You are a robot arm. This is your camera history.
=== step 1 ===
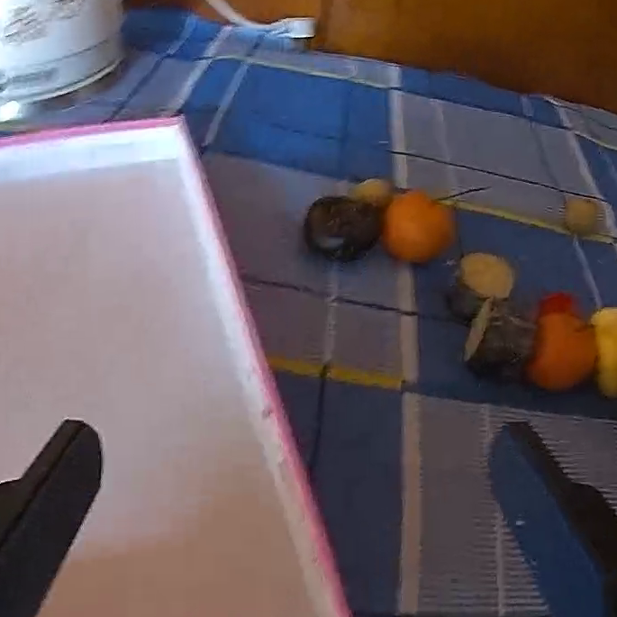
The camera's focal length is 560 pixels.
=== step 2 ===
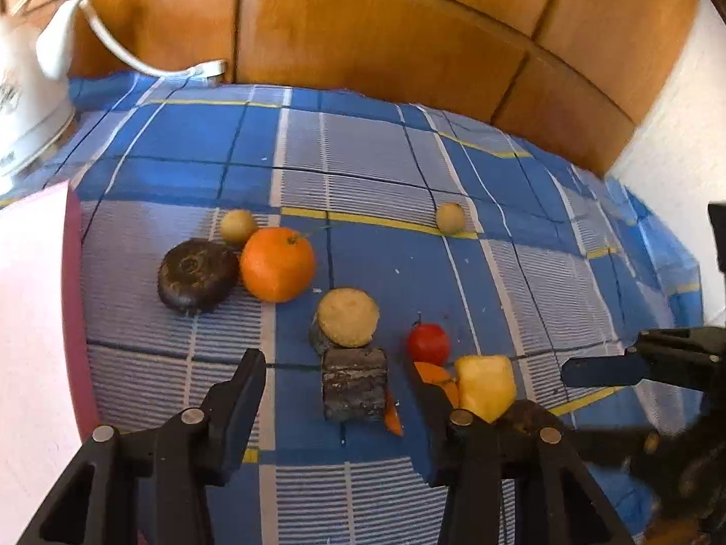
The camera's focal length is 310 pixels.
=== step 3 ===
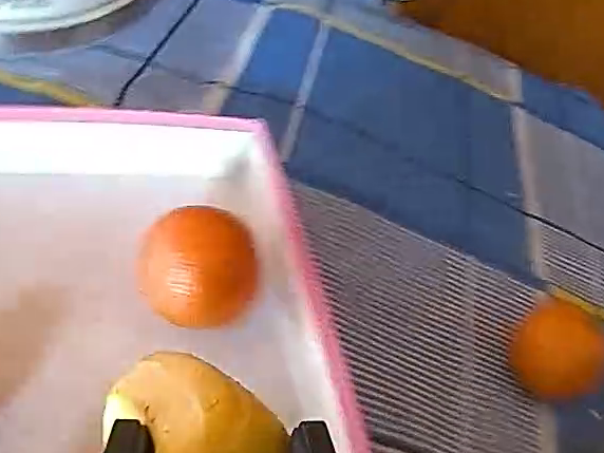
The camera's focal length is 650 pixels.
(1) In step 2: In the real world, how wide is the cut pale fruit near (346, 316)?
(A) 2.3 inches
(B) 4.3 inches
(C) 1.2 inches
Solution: C
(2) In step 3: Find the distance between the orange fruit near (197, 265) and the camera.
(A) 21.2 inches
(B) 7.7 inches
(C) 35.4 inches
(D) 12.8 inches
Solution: B
